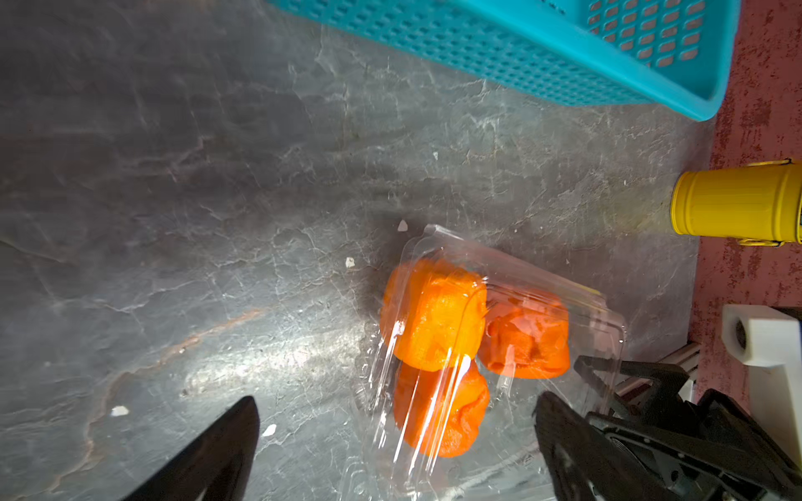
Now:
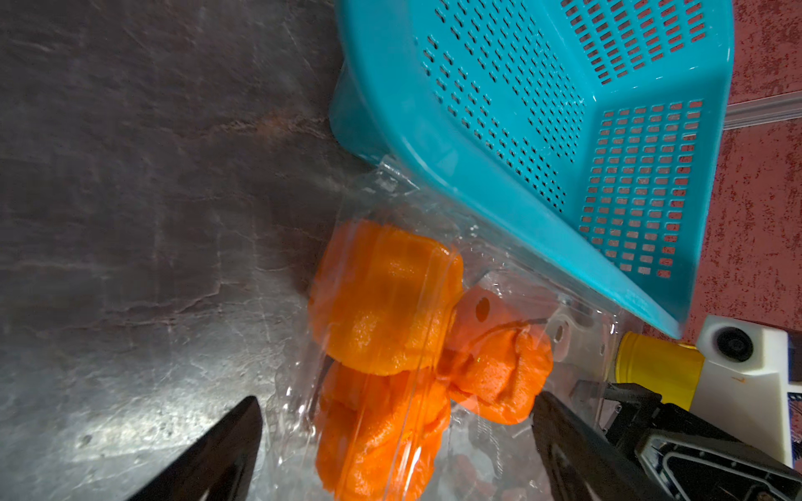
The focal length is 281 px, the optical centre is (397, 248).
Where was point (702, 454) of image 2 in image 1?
moved
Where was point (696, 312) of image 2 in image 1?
[786, 129]
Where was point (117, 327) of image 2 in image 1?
[134, 178]
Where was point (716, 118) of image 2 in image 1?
out of view
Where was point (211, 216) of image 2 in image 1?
[174, 80]
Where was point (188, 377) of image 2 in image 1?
[202, 217]
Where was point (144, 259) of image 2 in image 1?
[135, 122]
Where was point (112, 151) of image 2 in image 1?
[76, 31]
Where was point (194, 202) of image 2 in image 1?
[156, 68]
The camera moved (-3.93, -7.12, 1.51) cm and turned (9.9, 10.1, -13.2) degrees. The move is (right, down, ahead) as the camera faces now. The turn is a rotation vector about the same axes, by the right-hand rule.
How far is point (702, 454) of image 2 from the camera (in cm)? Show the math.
Same point in image 1: it moved, so can't triangulate
Depth ≈ 18.5 cm
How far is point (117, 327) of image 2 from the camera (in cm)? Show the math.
Same point in image 1: (134, 178)
Lens distortion: small
Without the rotation = (134, 178) rotated by (-9.9, -10.1, 13.2) degrees = (63, 147)
Parallax in y = 147 - 327 = -180 px
Pixels from centre = 147 - 248 = -101 px
Depth = (focal length * move down - pixels from centre * move ahead) / parallax = (281 * (-7.12) - (-101) * 1.51) / (-180) = (-2000.72 - (-152.51)) / (-180) = -1848.21 / (-180) = 10.3 cm
